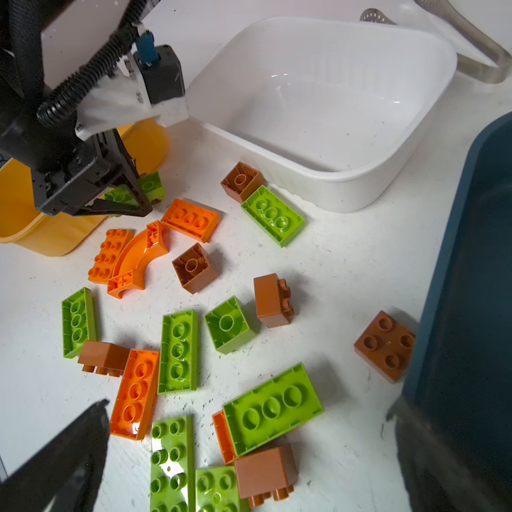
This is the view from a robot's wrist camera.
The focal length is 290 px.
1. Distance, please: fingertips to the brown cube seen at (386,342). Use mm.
~134 millimetres
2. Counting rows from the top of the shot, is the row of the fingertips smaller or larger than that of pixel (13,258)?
Larger
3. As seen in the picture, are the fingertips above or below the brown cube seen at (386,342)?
Below
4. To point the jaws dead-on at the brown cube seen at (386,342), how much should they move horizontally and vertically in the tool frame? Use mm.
91 millimetres to the right, 51 millimetres down
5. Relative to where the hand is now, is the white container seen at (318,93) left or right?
Right
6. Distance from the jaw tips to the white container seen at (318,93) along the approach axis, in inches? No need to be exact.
~13 inches
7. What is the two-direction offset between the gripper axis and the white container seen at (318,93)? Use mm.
82 millimetres to the right, 90 millimetres up
